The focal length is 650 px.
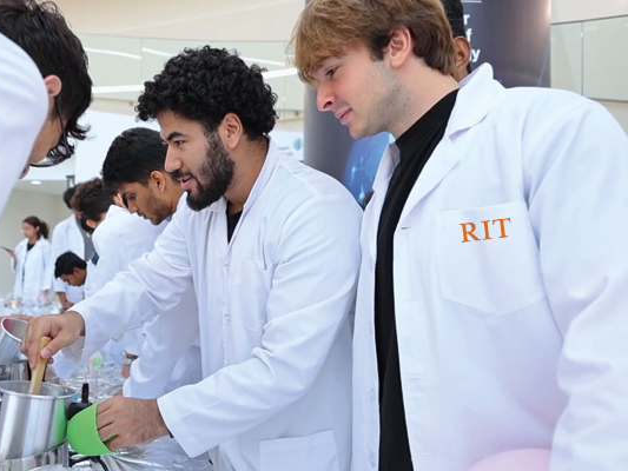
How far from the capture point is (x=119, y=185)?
2282 mm

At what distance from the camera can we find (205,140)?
1465mm

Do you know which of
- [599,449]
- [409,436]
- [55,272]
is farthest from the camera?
[55,272]

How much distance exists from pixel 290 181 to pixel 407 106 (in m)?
0.37

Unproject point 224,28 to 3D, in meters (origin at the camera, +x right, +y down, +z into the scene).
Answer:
(-1.32, -3.04, 9.59)

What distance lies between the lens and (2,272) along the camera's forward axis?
11748 millimetres

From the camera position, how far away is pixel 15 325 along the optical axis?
62.3 inches

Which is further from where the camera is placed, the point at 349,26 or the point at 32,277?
the point at 32,277

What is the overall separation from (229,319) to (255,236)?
183 millimetres

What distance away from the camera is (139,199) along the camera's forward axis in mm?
2256

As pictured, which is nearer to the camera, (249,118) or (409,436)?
(409,436)

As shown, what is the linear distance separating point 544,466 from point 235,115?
1.00m

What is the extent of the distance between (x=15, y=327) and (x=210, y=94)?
2.45ft

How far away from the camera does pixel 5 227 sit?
1159cm

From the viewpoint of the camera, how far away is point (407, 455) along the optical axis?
3.33 ft

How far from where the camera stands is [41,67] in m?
0.84

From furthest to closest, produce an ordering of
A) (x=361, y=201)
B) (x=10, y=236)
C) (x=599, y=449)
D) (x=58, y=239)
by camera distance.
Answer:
(x=10, y=236), (x=58, y=239), (x=361, y=201), (x=599, y=449)

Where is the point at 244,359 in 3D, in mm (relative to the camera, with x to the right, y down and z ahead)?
(-142, 254, 1333)

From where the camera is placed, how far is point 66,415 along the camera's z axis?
111 centimetres

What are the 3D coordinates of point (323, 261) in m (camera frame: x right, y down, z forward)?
(0.02, 0.05, 1.23)

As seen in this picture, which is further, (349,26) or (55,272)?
(55,272)

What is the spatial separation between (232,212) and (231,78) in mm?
309

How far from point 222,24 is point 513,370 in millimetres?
9462
